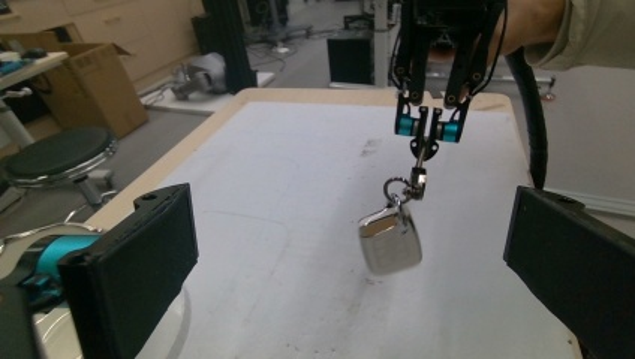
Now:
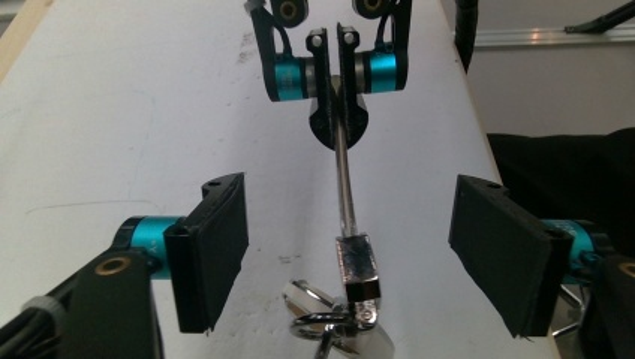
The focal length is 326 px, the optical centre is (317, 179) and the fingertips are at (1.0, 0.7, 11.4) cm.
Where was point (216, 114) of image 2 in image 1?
[339, 182]
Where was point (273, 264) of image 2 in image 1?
[360, 282]
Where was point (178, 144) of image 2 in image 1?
[309, 195]
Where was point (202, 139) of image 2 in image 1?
[326, 195]
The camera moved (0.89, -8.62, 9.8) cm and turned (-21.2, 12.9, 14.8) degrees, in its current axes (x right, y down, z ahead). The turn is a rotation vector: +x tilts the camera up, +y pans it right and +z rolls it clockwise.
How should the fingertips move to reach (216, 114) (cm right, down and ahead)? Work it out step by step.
Match in image 1: (339, 182)
Lens distortion: small
With the camera's turn undone = (339, 182) rotated by (21.2, -12.9, -14.8) degrees = (247, 60)
Shift in y = 60 - 114 = -54 px
Pixels from centre = 60 - 179 = -119 px
Depth = (focal length * move down - pixels from centre * move ahead) / shift = (326 * (-8.62) - (-119) * 9.8) / (-54) = (-2810.12 - (-1166.2)) / (-54) = -1643.92 / (-54) = 30.4 cm
Right of the camera = (x - centre x) * depth / focal length = (216 - 317) * 30.4 / 326 = -9.4 cm
Down from the camera = (y - centre y) * depth / focal length = (114 - 179) * 30.4 / 326 = -6.1 cm
Offset = (right, down, depth) - fingertips = (-9.4, -6.1, 30.4) - (1.0, 0.7, 11.4) = (-10.4, -6.8, 19.0) cm
Is that point where the fingertips would close? no
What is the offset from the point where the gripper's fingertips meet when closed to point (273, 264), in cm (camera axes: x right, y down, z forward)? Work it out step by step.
Match in image 1: (360, 282)
Lens distortion: small
With the camera's turn undone = (360, 282) rotated by (21.2, -12.9, -14.8) degrees = (294, 154)
Shift in y = 154 - 264 = -110 px
Pixels from centre = 154 - 179 = -25 px
Depth = (focal length * move down - pixels from centre * move ahead) / shift = (326 * (-8.62) - (-25) * 9.8) / (-110) = (-2810.12 - (-245)) / (-110) = -2565.12 / (-110) = 23.3 cm
Right of the camera = (x - centre x) * depth / focal length = (273 - 317) * 23.3 / 326 = -3.1 cm
Down from the camera = (y - centre y) * depth / focal length = (264 - 179) * 23.3 / 326 = 6.1 cm
Offset = (right, down, depth) - fingertips = (-3.1, 6.1, 23.3) - (1.0, 0.7, 11.4) = (-4.1, 5.4, 11.9) cm
Is that point where the fingertips would close? no
